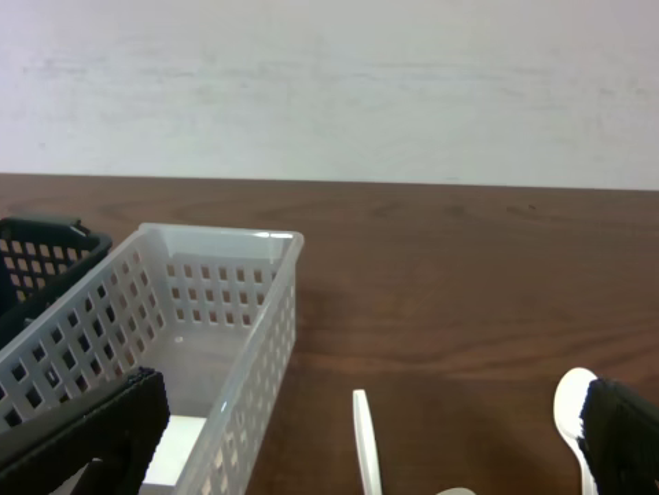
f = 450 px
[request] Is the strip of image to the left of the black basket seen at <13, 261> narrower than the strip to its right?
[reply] yes
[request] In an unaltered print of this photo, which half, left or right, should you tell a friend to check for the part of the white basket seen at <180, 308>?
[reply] left
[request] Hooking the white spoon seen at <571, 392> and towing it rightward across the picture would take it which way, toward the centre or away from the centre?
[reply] away from the centre
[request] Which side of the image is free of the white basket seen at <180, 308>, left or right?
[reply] right
